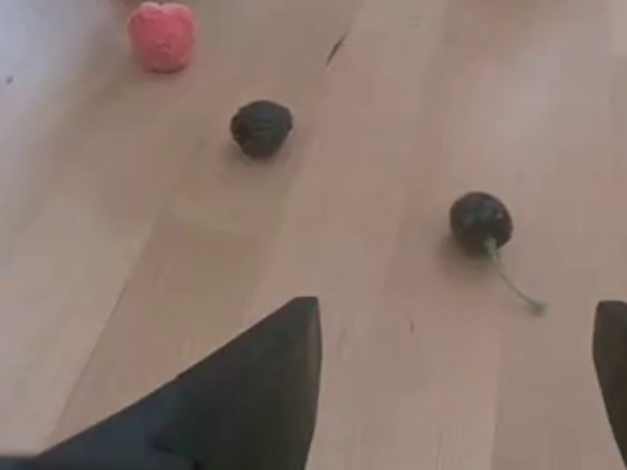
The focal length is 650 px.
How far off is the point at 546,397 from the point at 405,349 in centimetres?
5.3

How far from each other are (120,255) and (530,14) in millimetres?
257

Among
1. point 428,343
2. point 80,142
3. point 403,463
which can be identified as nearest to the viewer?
point 403,463

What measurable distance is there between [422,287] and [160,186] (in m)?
0.12

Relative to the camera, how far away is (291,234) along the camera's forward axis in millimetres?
263

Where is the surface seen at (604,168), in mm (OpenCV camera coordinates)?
(135, -31, 284)

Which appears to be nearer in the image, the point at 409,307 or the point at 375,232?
the point at 409,307

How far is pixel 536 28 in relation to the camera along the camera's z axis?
1.137 ft

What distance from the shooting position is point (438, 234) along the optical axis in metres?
0.26

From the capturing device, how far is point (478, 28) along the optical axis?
1.134 ft

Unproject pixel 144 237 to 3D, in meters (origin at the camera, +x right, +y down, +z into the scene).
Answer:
(-0.065, 0.001, 0.262)

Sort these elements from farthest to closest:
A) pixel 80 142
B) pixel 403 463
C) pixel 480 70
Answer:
pixel 480 70
pixel 80 142
pixel 403 463

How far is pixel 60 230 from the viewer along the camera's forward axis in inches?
10.45

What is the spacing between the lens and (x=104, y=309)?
24.3cm

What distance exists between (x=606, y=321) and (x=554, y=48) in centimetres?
27.7

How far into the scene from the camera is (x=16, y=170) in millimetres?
284

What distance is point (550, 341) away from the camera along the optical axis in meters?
0.23

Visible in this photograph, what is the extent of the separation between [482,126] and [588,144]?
5.1 centimetres

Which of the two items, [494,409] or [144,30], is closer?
[494,409]

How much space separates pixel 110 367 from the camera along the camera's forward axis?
9.06 inches

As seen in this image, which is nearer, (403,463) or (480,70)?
(403,463)

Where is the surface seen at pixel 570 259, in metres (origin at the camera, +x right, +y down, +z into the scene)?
(0.106, 0.010, 0.254)

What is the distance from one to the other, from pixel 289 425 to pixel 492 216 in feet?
0.57
